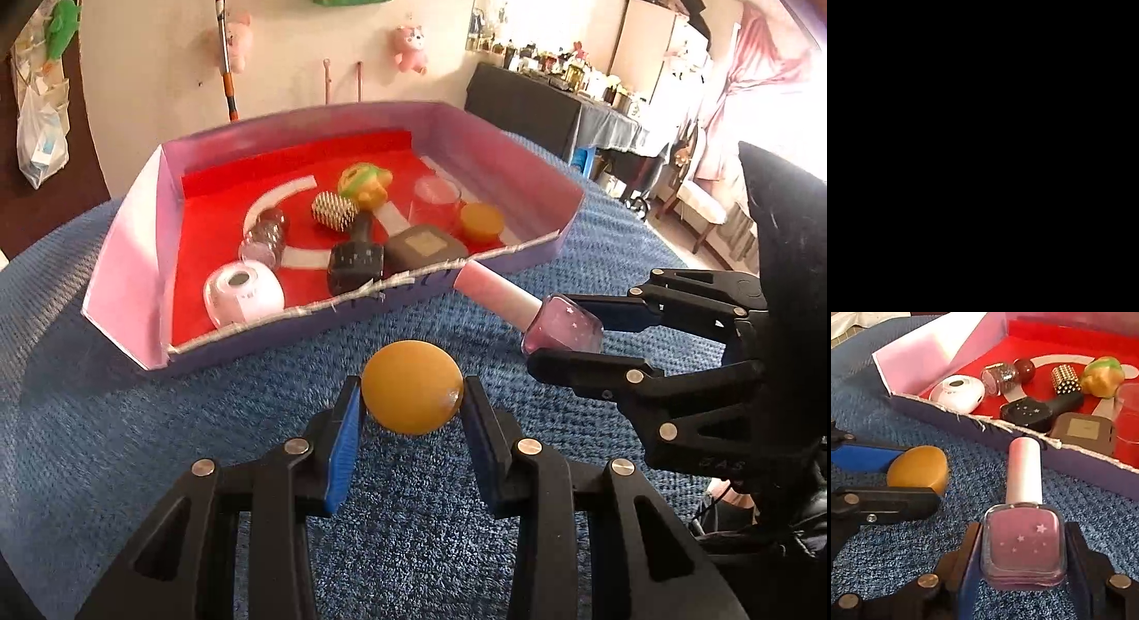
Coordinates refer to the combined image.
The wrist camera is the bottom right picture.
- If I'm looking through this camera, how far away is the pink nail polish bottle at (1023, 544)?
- around 4 inches
